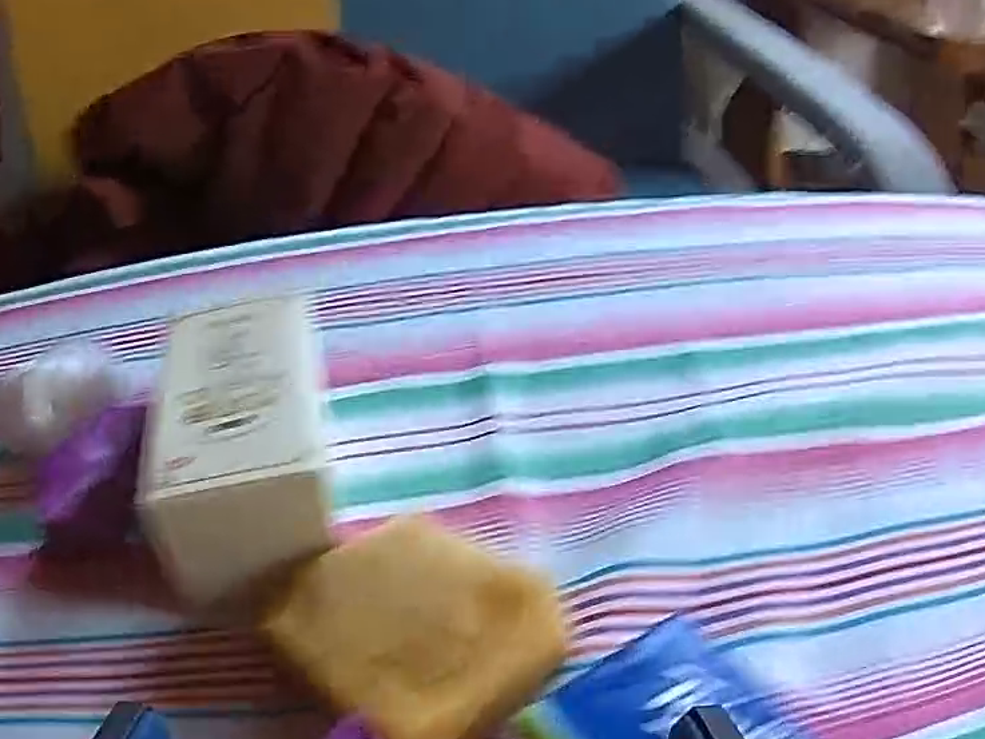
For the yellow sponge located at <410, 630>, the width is 6 centimeters.
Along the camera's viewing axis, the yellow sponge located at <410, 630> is 20 centimeters out.
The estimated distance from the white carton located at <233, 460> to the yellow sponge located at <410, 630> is 7 centimeters.
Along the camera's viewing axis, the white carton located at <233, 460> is 22 centimeters out.
